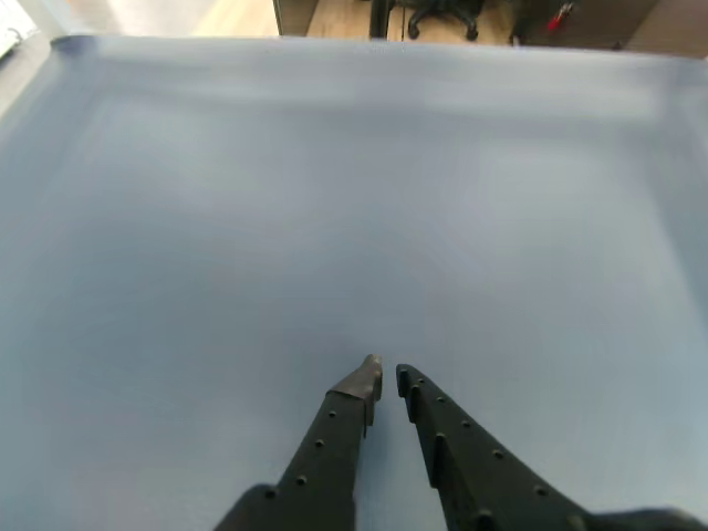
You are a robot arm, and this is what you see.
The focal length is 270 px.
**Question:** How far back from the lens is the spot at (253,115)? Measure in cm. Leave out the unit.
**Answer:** 20.3

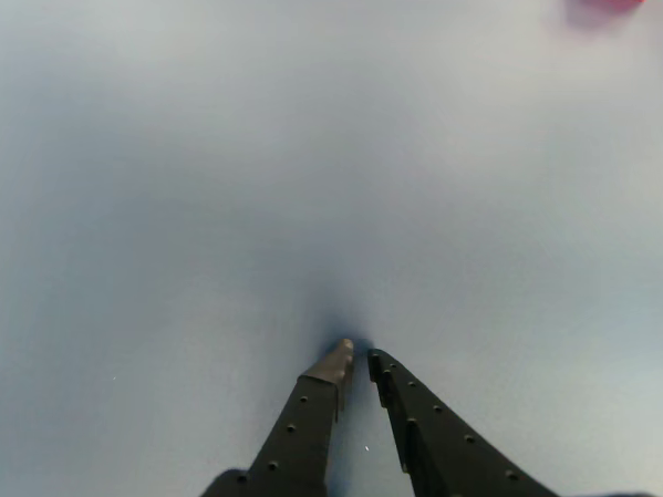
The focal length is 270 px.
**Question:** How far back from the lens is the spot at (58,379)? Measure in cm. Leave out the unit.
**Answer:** 10.5

